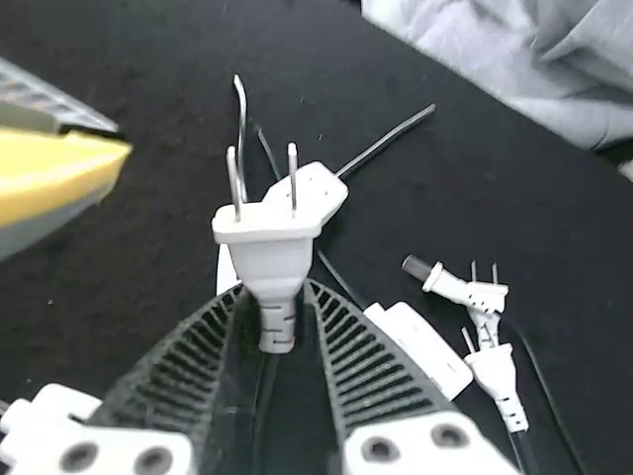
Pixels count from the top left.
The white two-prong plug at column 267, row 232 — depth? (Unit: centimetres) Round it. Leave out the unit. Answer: 10
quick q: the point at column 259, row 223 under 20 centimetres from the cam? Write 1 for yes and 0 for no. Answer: 1
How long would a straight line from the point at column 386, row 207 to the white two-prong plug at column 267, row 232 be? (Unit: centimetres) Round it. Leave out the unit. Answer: 19
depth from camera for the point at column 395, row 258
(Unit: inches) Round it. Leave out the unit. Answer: 10
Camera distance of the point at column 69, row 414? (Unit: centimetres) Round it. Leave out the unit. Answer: 16
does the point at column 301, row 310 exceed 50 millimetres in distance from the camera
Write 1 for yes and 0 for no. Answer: 1
